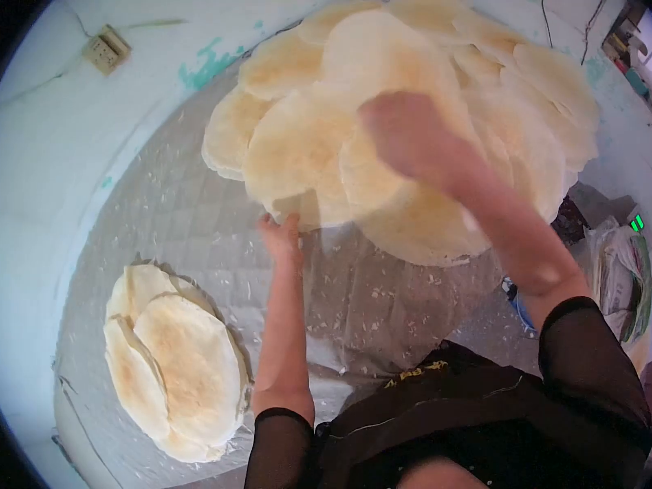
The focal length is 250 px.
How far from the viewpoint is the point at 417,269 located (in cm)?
43.9

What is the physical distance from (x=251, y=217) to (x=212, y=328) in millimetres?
253

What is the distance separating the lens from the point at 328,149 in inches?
19.79

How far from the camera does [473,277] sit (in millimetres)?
410

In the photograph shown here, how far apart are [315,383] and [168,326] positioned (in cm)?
35.9

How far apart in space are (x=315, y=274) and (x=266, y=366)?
0.21 metres

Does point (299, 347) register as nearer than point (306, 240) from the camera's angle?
Yes

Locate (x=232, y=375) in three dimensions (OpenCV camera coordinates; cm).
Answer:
(-19.3, 25.9, 42.7)

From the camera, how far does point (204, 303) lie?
500 millimetres

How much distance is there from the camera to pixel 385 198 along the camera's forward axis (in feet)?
1.51

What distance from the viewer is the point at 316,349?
446mm

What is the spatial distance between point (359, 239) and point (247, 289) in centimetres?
25.2

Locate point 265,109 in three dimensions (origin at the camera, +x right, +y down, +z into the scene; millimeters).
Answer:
(-155, -332, 547)

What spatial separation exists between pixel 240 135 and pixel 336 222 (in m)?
0.33

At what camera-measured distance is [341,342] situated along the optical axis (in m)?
0.44

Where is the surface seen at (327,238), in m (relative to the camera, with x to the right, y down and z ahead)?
(0.002, -0.012, 0.478)

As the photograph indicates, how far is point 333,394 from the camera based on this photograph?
0.42 meters

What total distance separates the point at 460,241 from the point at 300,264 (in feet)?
0.95

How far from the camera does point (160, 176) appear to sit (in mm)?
600
